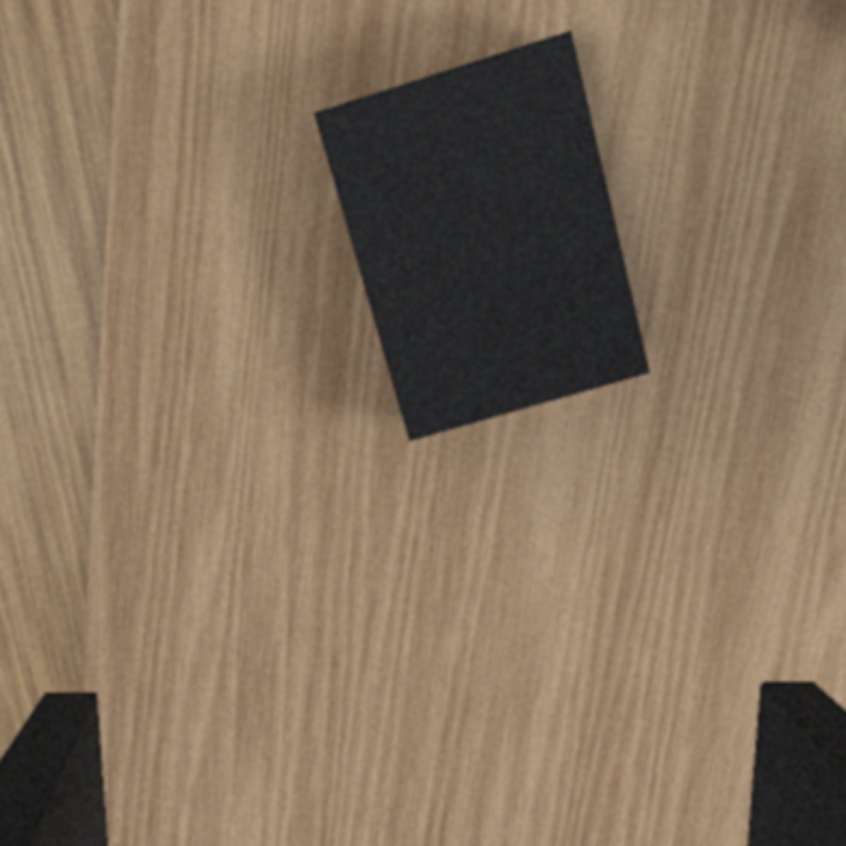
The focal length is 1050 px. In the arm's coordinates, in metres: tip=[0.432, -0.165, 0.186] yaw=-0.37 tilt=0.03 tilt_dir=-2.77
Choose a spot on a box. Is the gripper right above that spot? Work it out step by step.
Box: at (486, 237)
Spot straight below the gripper: (378, 422)
Error right in the picture ≈ 0.023 m
Error up in the picture ≈ 0.046 m
Picture right, in the arm's axes = (cos(yaw), sin(yaw)) = (cos(-0.37), sin(-0.37)) = (0.932, -0.362)
Picture up, in the arm's axes = (-sin(yaw), cos(yaw)) = (0.362, 0.932)
Move = error right · picture right + error up · picture up = 0.023 · (0.932, -0.362) + 0.046 · (0.362, 0.932) = (0.038, 0.035) m
Target = tip + move = (0.432, -0.165) + (0.038, 0.035) = (0.470, -0.130) m
Length of the move = √(0.038² + 0.035²) = 0.052 m
Lined up (within 0.02 m)? 0.052 ≥ 0.02, so no
